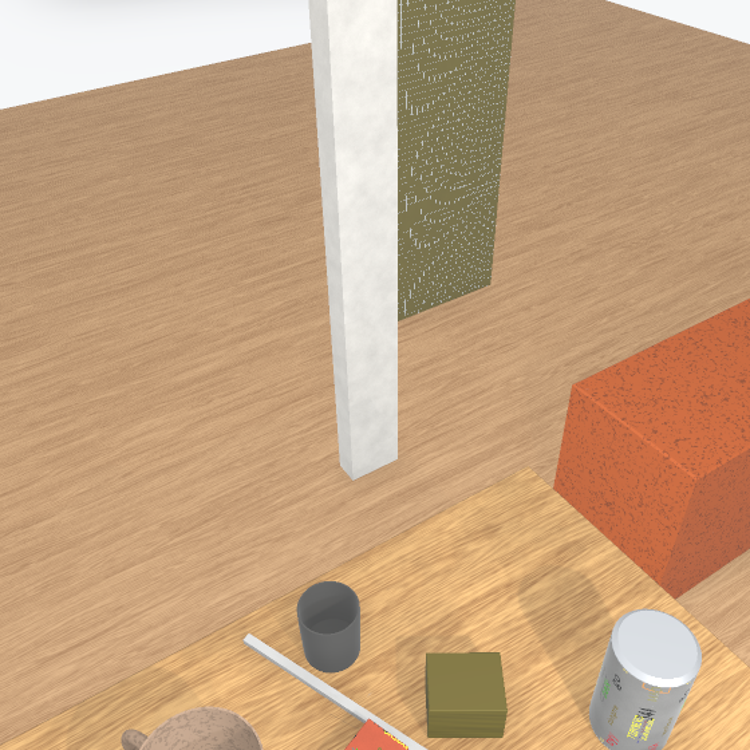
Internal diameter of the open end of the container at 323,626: 2.1 in
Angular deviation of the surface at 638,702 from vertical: 0°
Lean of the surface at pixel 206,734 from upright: 2°
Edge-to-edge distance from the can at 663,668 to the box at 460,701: 3.0 in
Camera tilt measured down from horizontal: 40°
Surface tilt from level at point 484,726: 90°
